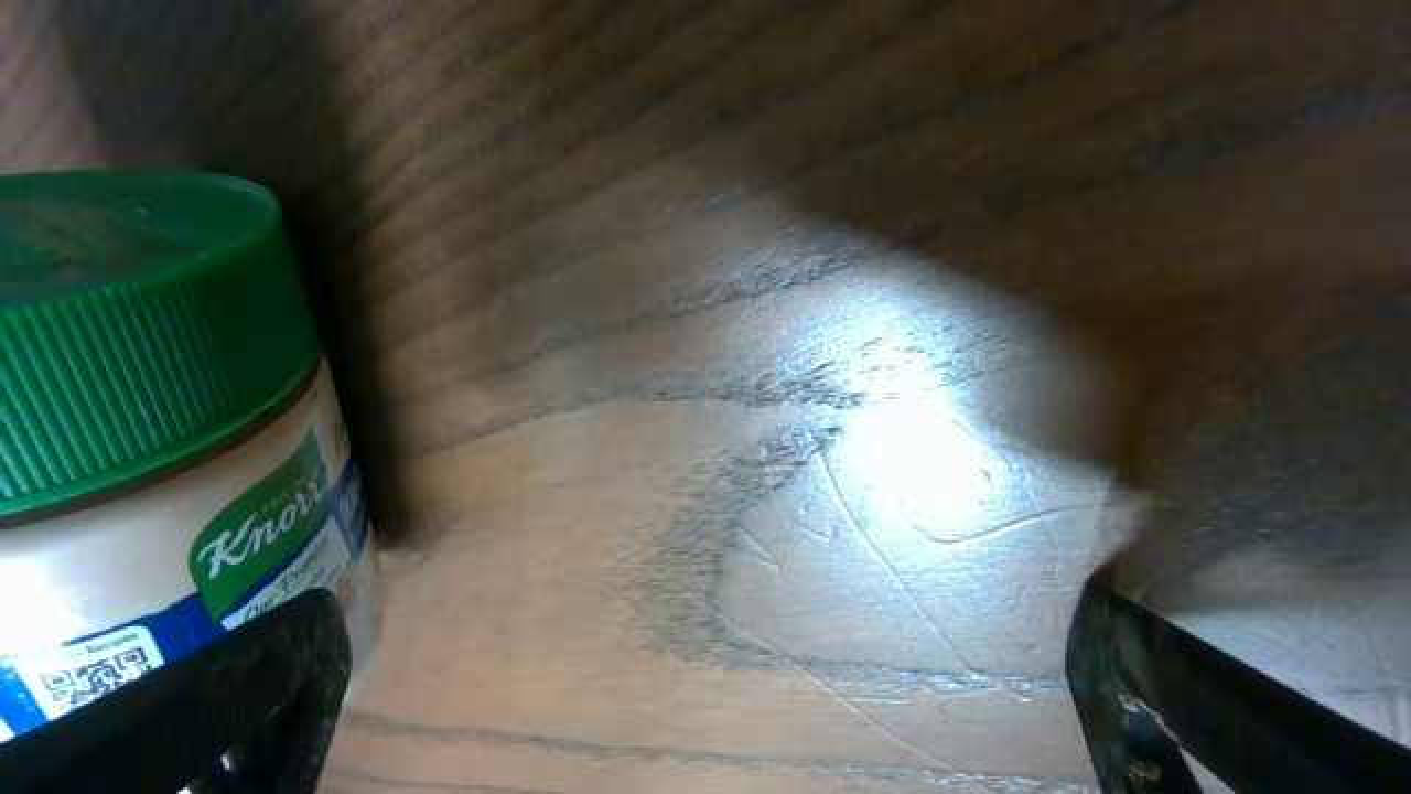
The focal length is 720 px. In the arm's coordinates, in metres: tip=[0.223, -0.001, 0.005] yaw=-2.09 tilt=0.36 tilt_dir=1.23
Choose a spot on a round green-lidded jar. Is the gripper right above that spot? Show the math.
Round green-lidded jar: at (184, 510)
Spot straight below the gripper: (746, 555)
Error right in the image ~ -0.058 m
Error up in the image ~ 0.023 m
Image right, in the arm's axes = (cos(yaw), sin(yaw)) = (cos(-2.09), sin(-2.09)) = (-0.496, -0.868)
Image up, in the arm's axes = (-sin(yaw), cos(yaw)) = (0.868, -0.496)
Move = error right * image right + error up * image up = -0.058 * (-0.496, -0.868) + 0.023 * (0.868, -0.496) = (0.049, 0.039) m
Goal = tip + move = (0.223, -0.001) + (0.049, 0.039) = (0.272, 0.038) m
Length of the move = sqrt(0.049**2 + 0.039**2) = 0.063 m
Lined up (within 0.02 m)? 0.063 >= 0.02, so no
